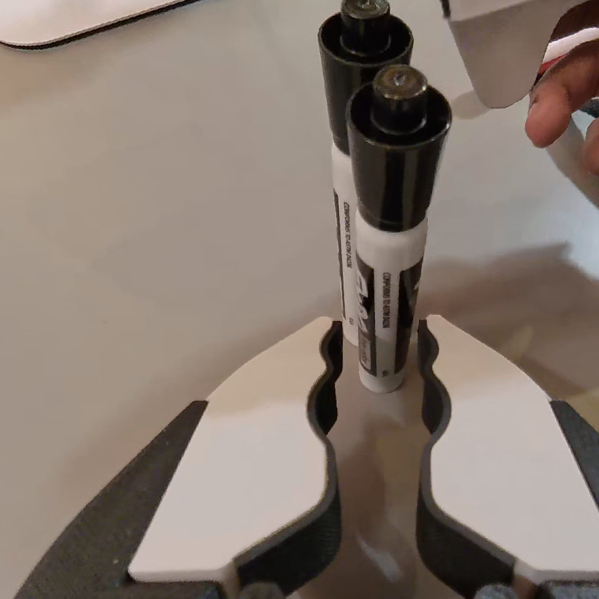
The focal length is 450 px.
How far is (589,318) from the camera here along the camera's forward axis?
17.7 cm

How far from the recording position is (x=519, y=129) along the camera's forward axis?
0.243 meters

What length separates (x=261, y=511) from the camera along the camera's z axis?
7.0 cm

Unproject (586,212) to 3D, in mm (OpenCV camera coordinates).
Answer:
(143, -42, 207)

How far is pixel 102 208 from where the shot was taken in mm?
244

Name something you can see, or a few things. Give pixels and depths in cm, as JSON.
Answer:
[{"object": "grey table", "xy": [79, 223], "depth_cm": 24.0}]

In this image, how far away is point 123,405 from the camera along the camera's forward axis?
186 millimetres

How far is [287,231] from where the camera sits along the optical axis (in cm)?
22.3

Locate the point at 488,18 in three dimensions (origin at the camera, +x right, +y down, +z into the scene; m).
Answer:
(0.059, -0.083, 0.140)

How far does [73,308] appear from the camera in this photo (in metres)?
0.214

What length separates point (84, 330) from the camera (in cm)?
20.7
